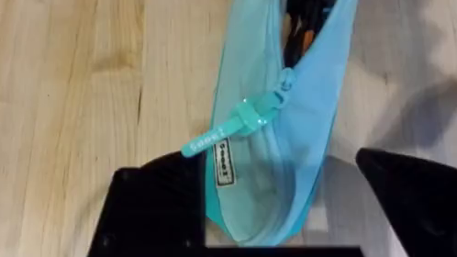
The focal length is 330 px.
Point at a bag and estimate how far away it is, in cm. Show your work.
Pixel: (267, 138)
Edge pixels: (219, 80), (335, 111)
Size in pixels = sqrt((335 - 219)^2 + (111 - 80)^2) = 120 px
True size: about 7.4 cm
Distance from the camera = focal length * true size / size in pixels = 330 * 7.4 / 120 = 20.4 cm
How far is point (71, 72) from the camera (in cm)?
30.3
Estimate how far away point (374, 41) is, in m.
0.292
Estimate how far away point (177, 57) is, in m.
0.300
